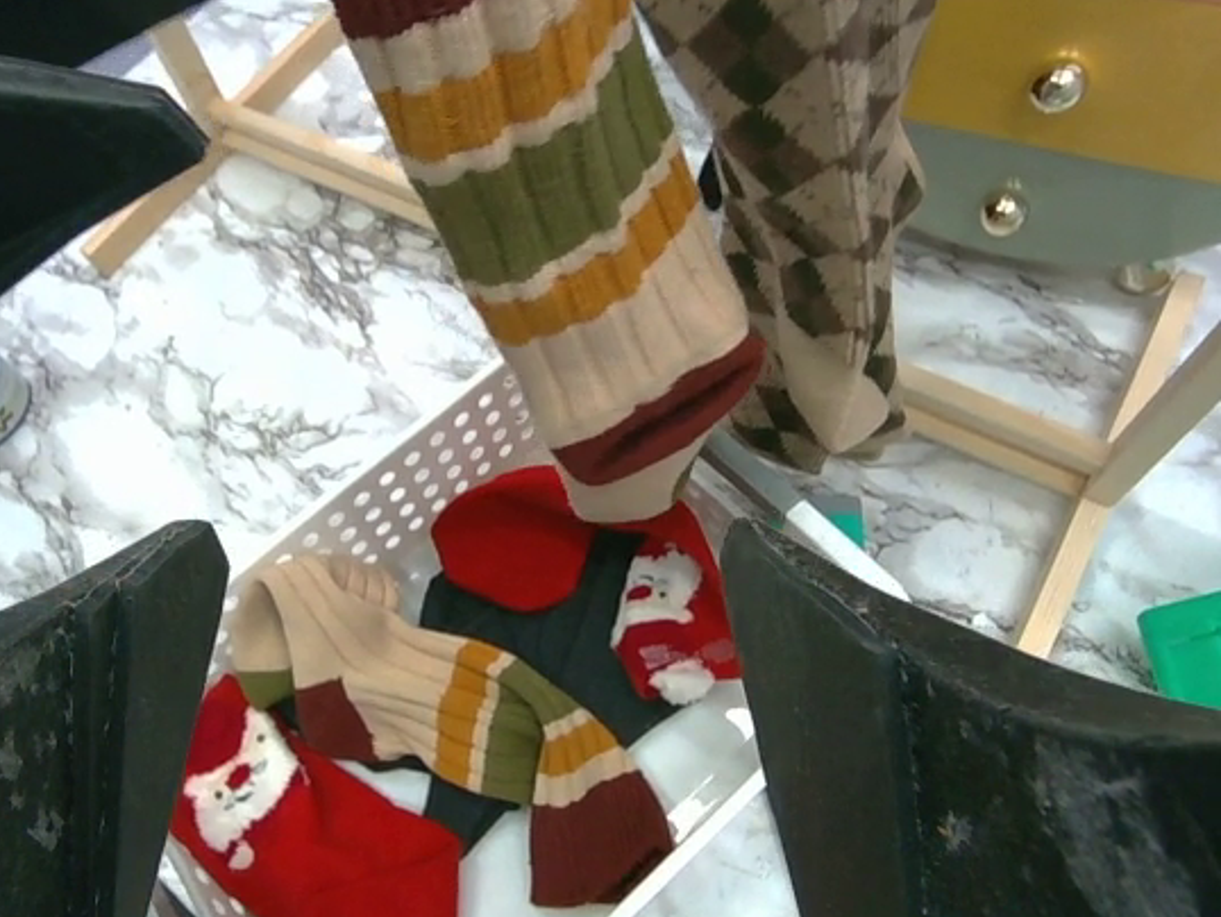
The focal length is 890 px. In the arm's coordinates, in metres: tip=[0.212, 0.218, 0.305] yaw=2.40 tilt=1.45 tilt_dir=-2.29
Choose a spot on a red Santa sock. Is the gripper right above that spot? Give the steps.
Red Santa sock: at (350, 875)
Spot straight below the gripper: (598, 814)
Gap right in the picture ≈ -0.106 m
Gap up in the picture ≈ -0.020 m
Picture right, in the arm's axes = (cos(yaw), sin(yaw)) = (cos(2.40), sin(2.40)) = (-0.737, 0.675)
Picture up, in the arm's axes = (-sin(yaw), cos(yaw)) = (-0.675, -0.737)
Move = gap right × picture right + gap up × picture up = -0.106 × (-0.737, 0.675) + (-0.020) × (-0.675, -0.737) = (0.092, -0.057) m
Goal = tip + move = (0.212, 0.218) + (0.092, -0.057) = (0.304, 0.161) m
Length of the move = √(0.092² + (-0.057)²) = 0.108 m
Lined up (within 0.02 m)? 0.108 ≥ 0.02, so no
